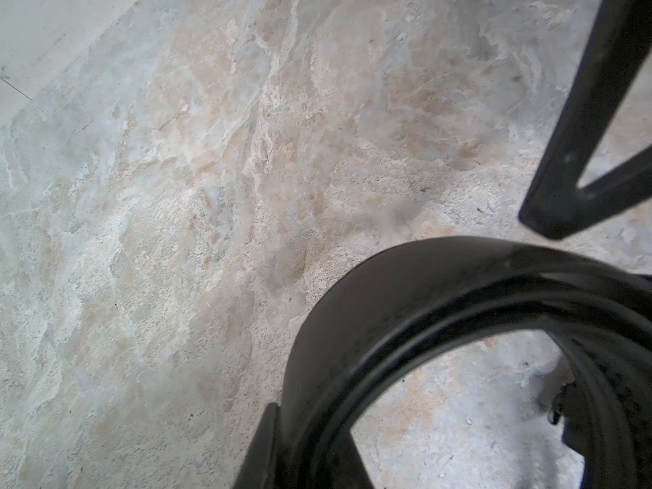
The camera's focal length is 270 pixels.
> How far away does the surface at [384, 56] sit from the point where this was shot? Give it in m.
Looks like 0.207 m.
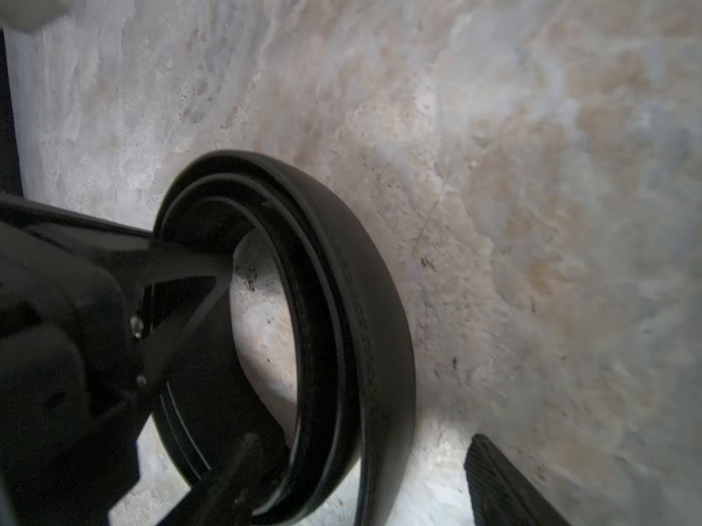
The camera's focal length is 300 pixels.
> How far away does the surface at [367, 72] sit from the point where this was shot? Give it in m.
Looks like 0.122 m.
